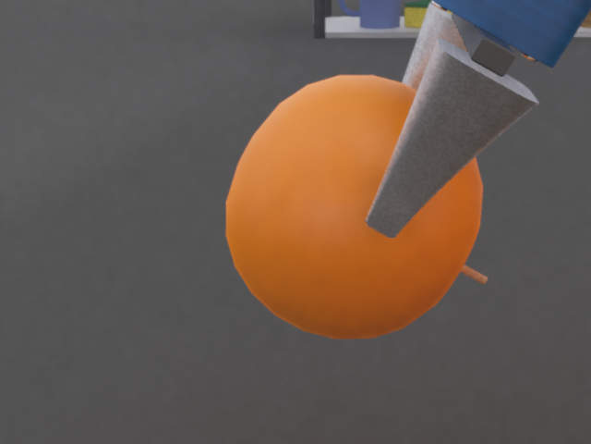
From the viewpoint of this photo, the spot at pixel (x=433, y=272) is 24 cm away.
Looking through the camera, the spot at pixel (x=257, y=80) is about 107 cm away.
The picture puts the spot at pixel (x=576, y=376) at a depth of 39 cm.
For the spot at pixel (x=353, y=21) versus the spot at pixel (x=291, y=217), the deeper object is the spot at pixel (x=353, y=21).
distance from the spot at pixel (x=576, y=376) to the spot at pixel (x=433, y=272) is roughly 18 cm
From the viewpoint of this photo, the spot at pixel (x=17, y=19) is 171 cm away.
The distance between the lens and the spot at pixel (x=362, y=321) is 25 cm.
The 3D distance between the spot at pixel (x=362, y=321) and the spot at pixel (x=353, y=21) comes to 134 cm.
